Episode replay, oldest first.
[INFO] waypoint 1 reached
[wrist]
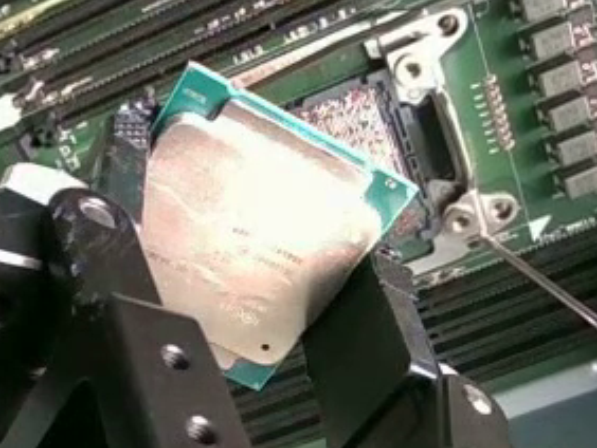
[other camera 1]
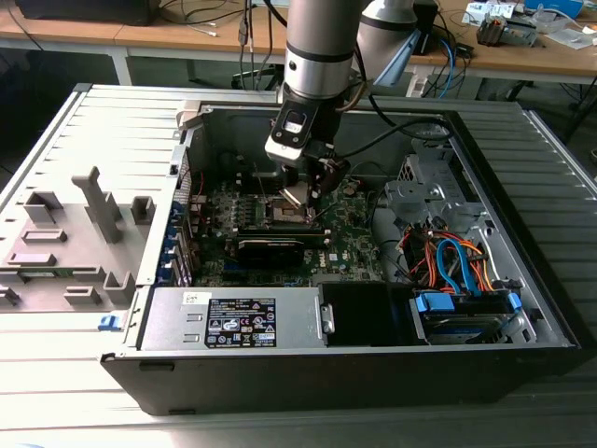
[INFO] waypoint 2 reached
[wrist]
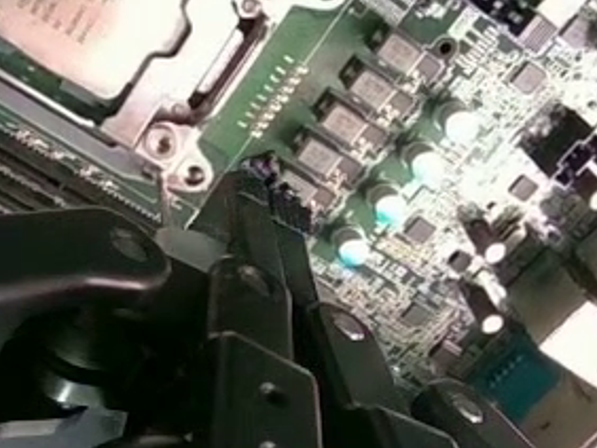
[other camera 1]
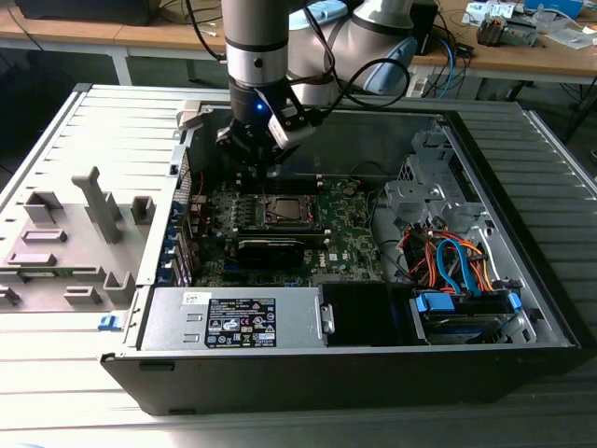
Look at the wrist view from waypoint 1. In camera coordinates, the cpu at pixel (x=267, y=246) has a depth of 146 mm.
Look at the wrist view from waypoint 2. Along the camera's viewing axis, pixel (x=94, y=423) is 109 mm out.
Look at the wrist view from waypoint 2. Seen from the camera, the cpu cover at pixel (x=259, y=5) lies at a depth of 195 mm.
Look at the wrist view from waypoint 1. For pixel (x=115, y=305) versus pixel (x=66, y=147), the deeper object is pixel (x=66, y=147).
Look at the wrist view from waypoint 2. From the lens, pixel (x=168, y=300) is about 112 mm away.
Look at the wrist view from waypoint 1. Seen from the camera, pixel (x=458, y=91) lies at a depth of 227 mm.
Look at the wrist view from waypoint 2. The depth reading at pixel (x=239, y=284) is 119 mm.
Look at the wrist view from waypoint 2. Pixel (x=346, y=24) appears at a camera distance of 203 mm.
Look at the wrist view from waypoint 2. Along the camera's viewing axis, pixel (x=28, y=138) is 206 mm out.
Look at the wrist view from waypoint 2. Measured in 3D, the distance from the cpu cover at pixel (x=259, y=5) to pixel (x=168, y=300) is 103 mm.
